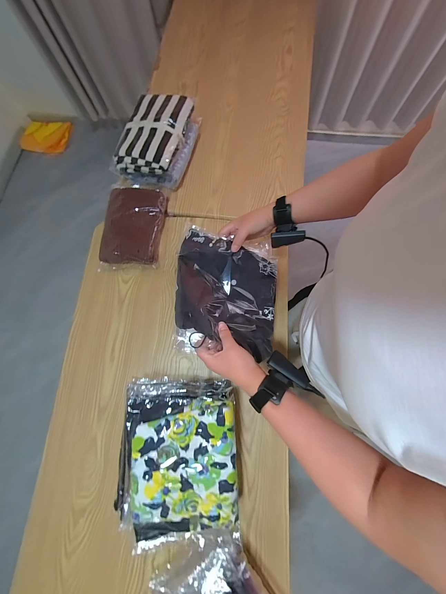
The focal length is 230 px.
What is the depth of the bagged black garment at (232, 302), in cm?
46.9
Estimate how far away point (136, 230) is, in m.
0.65
